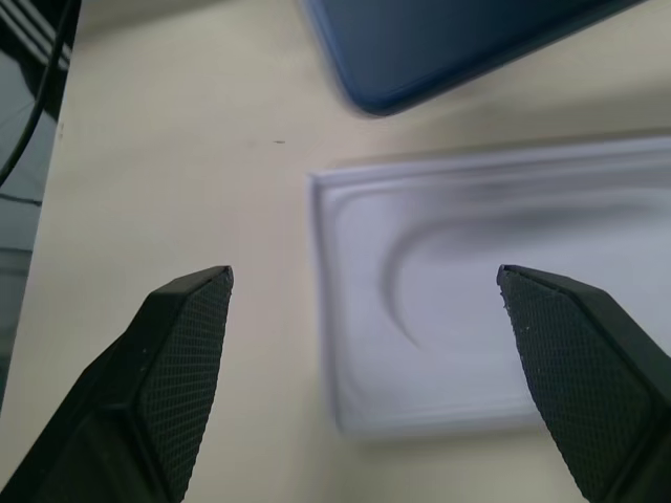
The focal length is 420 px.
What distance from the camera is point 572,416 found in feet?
0.23

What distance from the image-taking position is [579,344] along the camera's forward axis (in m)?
0.07

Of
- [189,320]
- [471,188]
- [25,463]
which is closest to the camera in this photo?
[25,463]

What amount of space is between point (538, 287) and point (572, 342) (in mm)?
16

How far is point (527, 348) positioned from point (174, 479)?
7.3cm

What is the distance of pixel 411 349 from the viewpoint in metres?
0.13

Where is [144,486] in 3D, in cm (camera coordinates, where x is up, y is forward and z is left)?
(-3.5, 6.1, 2.8)

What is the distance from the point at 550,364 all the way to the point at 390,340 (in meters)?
0.06

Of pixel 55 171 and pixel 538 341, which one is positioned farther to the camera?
pixel 55 171

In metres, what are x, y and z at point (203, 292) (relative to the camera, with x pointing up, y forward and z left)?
(-0.008, 0.080, 0.025)

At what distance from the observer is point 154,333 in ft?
0.21

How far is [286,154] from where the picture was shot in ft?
0.57

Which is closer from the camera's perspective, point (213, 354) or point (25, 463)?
point (25, 463)

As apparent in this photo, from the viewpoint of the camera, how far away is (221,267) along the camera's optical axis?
0.10 metres

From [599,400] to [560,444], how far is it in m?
0.02

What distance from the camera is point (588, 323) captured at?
0.227 ft

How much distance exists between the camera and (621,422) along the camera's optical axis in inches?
2.37

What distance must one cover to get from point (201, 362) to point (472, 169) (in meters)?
0.12

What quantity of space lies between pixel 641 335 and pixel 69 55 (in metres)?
0.27

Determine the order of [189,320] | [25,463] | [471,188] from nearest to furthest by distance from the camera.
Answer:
[25,463], [189,320], [471,188]

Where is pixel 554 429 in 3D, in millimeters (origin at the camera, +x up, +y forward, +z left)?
(-34, 77, -42)

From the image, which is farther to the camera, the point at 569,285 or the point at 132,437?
the point at 569,285

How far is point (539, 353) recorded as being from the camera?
0.275 feet
